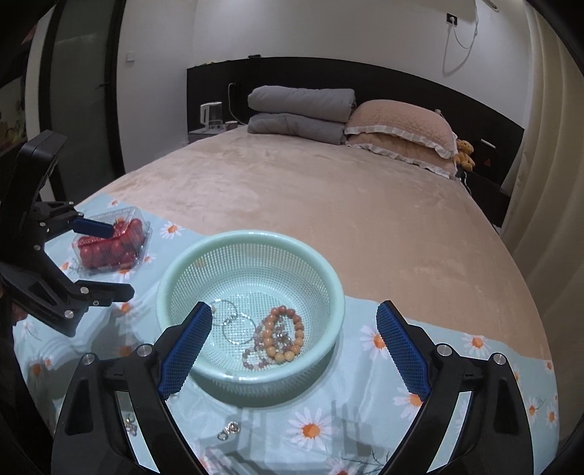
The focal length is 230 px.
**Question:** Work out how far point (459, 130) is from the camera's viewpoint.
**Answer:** Approximately 1096 mm

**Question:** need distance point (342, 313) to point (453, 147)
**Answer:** Approximately 1253 mm

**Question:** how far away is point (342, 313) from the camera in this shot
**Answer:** Approximately 219 mm

